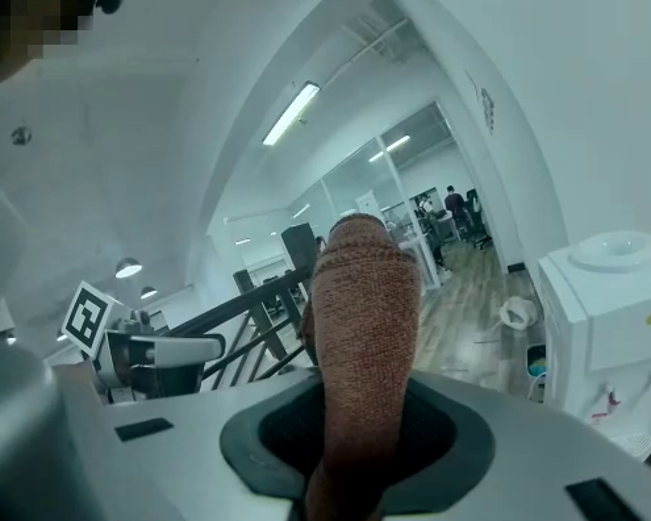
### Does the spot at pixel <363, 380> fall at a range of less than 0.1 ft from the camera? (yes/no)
No

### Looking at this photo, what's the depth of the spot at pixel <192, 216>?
8.1 ft

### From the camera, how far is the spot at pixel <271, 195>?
13.4 ft

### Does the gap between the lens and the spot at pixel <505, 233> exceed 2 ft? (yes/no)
Yes

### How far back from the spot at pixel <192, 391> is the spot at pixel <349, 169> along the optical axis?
9.1 ft

